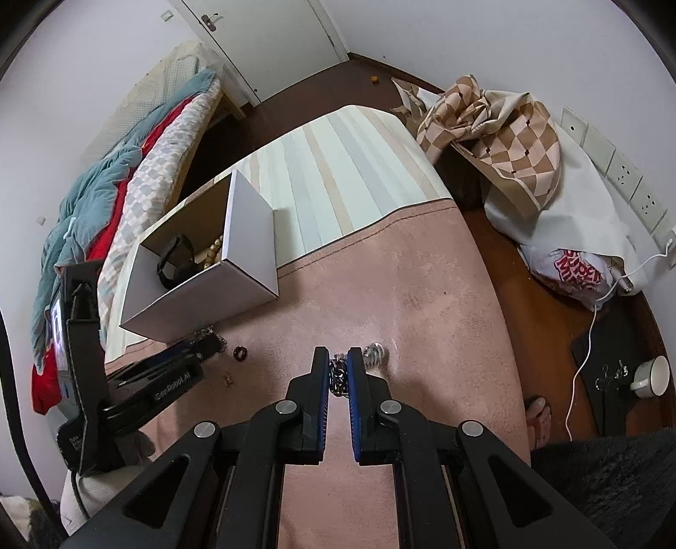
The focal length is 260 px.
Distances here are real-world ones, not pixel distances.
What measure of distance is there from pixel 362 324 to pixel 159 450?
278 mm

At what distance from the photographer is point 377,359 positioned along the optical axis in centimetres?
17.1

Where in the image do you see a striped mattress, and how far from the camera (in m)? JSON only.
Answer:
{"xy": [339, 168], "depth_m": 0.282}

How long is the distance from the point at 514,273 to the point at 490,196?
0.660 feet

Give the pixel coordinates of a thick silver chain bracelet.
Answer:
[374, 354]

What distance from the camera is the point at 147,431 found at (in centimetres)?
22.1

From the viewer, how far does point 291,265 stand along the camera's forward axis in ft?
0.796

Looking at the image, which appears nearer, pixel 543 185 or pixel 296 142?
pixel 296 142

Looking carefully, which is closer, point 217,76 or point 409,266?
point 409,266

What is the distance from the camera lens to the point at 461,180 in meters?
0.599

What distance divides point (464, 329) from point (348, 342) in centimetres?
8.3

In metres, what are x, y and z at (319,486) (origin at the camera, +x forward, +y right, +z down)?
(0.142, -0.013, 0.148)

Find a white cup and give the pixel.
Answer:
(650, 376)

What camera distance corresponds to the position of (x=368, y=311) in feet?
0.635

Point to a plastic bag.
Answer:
(575, 271)

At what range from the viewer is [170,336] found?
0.830 ft

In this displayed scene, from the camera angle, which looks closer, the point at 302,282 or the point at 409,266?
the point at 409,266

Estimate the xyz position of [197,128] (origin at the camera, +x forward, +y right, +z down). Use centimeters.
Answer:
(96.5, -64.6, -68.3)

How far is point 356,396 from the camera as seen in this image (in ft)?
0.258

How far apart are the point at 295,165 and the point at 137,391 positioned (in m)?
0.303

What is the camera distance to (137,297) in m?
0.248

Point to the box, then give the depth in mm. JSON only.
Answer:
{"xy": [249, 236], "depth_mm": 217}
